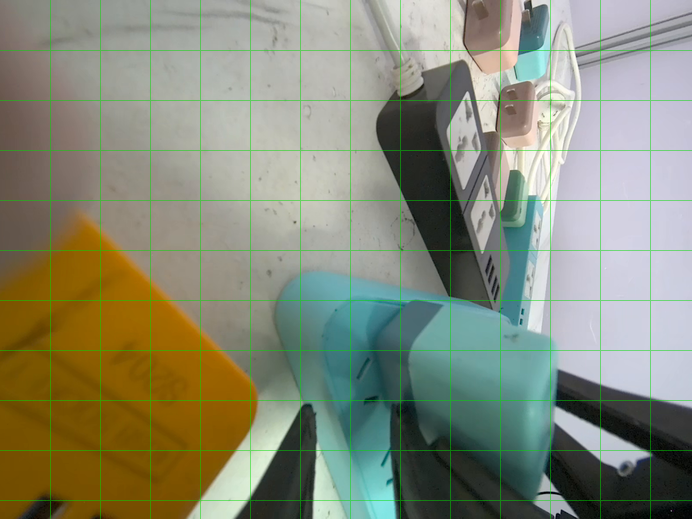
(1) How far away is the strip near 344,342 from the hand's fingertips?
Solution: 0.026 meters
